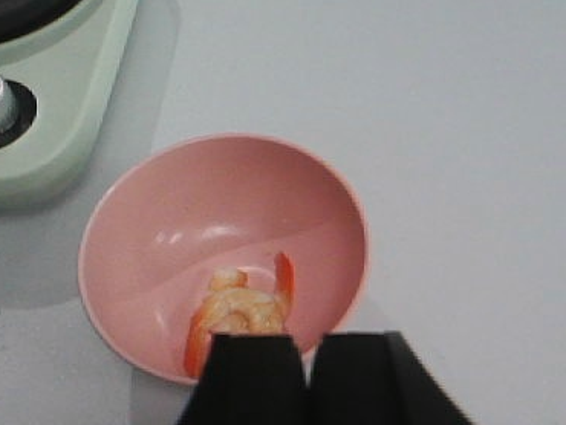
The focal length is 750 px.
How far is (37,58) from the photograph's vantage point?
1.383ft

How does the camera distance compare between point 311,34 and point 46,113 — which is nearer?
point 46,113

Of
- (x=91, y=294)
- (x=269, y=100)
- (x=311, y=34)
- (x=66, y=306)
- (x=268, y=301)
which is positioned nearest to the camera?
(x=91, y=294)

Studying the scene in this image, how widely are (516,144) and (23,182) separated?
28.1 centimetres

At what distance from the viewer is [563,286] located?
15.66 inches

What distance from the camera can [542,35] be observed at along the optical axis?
0.501 meters

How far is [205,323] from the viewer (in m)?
0.369

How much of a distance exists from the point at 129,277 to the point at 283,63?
19.5cm

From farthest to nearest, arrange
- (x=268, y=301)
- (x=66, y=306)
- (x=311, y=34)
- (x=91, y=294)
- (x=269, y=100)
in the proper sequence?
(x=311, y=34) → (x=269, y=100) → (x=66, y=306) → (x=268, y=301) → (x=91, y=294)

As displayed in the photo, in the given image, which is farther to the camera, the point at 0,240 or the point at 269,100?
the point at 269,100

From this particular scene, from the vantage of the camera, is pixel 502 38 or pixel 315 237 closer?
pixel 315 237

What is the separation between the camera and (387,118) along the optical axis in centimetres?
46.6

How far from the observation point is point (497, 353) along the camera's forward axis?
14.89 inches

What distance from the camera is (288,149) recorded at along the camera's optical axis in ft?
1.256

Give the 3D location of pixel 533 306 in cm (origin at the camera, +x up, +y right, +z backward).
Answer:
(-4.9, 13.0, -39.2)

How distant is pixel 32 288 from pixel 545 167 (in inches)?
11.73

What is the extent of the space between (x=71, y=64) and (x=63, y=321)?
140mm

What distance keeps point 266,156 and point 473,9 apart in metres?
0.221

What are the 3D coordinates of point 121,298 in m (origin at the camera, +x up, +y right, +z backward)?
(-0.041, -0.077, -0.365)

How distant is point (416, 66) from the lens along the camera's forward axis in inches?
19.31

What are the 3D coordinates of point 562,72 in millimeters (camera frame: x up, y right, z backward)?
(90, 180, -482)

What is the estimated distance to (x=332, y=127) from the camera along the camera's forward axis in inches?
18.28

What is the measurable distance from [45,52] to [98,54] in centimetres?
3.0
